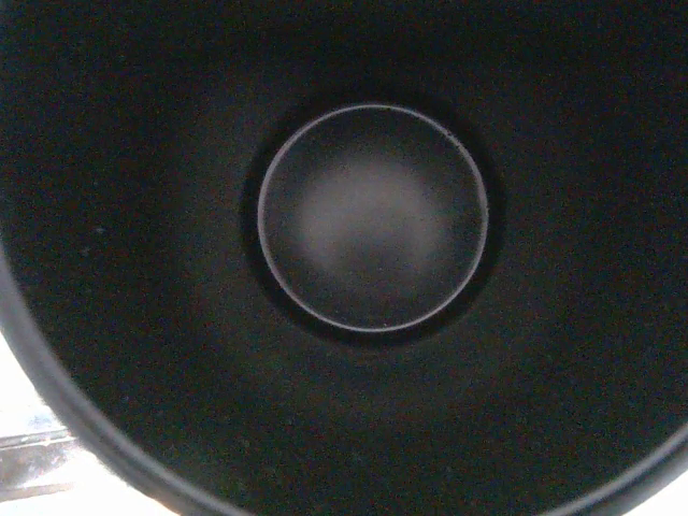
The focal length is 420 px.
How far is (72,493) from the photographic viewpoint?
0.20 metres

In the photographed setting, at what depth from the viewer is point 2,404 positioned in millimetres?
196

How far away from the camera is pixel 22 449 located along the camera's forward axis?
201 mm

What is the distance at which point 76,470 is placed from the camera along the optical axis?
0.657ft

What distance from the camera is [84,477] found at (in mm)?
201
